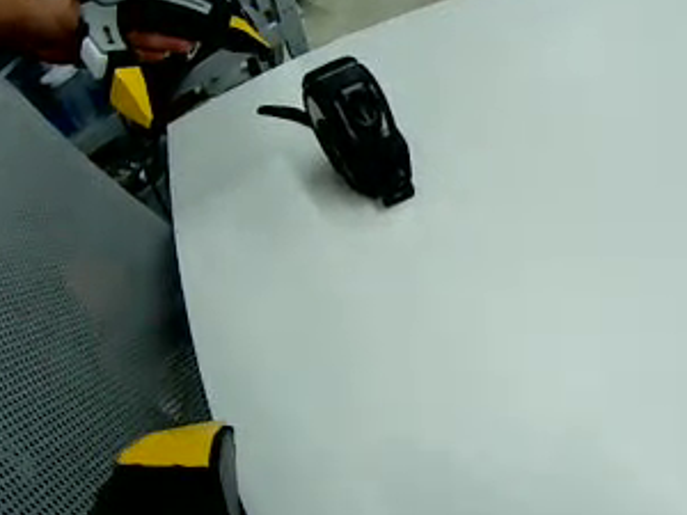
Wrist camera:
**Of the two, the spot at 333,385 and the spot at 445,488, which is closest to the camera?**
The spot at 445,488.

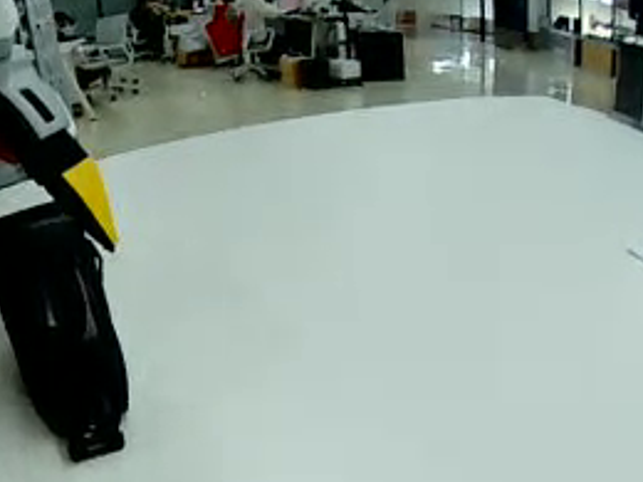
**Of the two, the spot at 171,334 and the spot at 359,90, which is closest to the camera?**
The spot at 171,334.

